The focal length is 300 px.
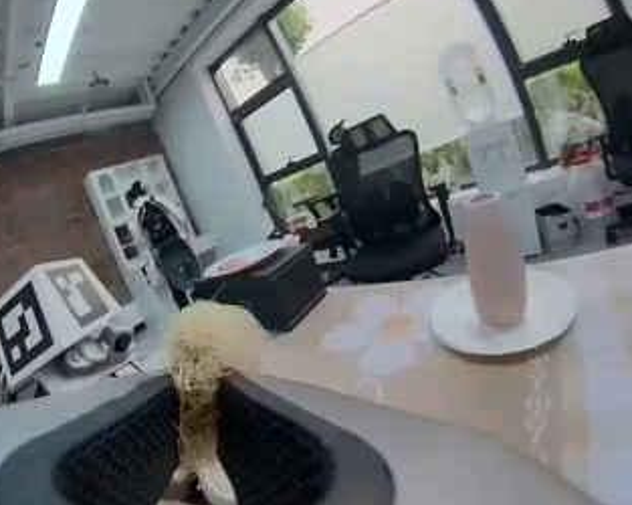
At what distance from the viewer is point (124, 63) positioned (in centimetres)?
234.3

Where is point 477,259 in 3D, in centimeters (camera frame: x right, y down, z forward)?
(16.3, 0.9, 31.5)

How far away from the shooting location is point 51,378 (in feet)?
0.46

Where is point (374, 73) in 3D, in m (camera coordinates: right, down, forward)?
(0.553, -1.419, 2.352)

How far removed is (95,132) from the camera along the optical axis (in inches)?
104.79

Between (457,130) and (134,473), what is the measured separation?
2.68 meters

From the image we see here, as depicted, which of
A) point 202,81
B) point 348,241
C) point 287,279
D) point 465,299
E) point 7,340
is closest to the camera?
point 7,340

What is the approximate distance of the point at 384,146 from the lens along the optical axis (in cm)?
185.2

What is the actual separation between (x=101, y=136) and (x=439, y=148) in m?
3.45

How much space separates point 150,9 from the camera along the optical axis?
1.84 m

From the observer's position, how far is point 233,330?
105 millimetres

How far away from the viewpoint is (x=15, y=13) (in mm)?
856

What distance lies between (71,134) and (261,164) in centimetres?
219.7

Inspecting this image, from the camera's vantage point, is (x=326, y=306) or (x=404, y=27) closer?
(x=326, y=306)

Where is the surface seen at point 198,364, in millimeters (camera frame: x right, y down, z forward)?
(-37, 39, 94)

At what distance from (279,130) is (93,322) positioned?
120.77 inches

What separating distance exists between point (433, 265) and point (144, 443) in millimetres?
1515

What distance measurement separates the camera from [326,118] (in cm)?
269.3

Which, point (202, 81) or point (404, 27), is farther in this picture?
point (202, 81)

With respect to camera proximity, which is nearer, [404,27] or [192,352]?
[192,352]

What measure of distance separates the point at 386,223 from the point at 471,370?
5.507 ft

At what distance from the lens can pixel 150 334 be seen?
9.359ft

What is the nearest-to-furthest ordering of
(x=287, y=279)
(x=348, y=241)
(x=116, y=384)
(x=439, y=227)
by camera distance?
(x=116, y=384), (x=287, y=279), (x=439, y=227), (x=348, y=241)
